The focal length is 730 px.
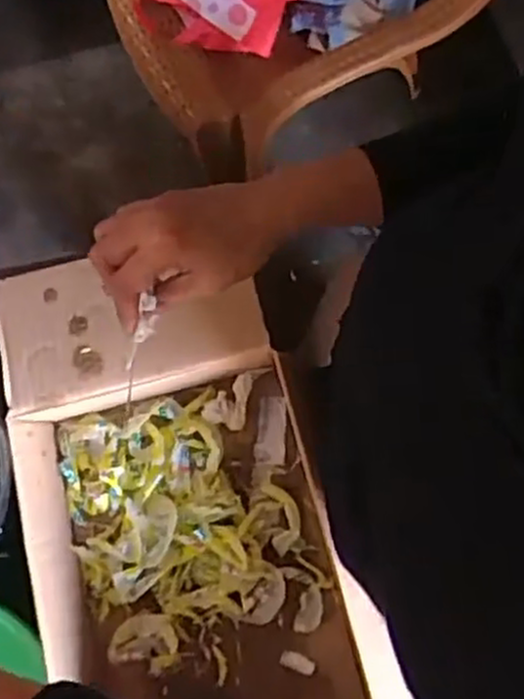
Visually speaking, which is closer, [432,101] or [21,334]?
[21,334]

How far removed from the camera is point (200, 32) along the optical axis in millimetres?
1178

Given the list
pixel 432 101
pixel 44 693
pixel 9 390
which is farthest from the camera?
pixel 432 101

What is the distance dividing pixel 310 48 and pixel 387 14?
145mm

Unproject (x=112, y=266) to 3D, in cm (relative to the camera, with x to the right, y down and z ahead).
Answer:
(-9.7, -5.6, 47.1)

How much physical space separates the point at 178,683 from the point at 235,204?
0.476 metres

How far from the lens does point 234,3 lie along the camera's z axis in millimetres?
1115

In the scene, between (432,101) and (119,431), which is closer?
(119,431)

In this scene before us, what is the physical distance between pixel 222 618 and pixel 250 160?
81.0 centimetres

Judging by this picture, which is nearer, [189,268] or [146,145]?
[189,268]

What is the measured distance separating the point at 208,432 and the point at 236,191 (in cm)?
32.2

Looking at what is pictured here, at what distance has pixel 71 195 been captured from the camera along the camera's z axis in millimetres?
1546

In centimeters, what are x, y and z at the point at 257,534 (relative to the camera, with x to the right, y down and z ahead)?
(-0.4, 17.2, 73.3)

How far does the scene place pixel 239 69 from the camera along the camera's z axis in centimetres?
119.0

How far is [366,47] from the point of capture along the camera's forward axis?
1017 mm

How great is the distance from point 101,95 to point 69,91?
68mm

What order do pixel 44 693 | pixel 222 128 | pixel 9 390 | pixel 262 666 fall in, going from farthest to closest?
pixel 222 128 → pixel 262 666 → pixel 9 390 → pixel 44 693

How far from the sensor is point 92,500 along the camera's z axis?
736mm

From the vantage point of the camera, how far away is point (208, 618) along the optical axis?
0.729m

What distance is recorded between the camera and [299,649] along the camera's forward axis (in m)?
0.726

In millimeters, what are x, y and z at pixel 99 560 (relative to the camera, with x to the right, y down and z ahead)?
(-156, 196, 737)

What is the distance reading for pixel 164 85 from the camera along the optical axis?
46.67 inches

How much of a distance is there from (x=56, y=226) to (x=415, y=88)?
31.82 inches
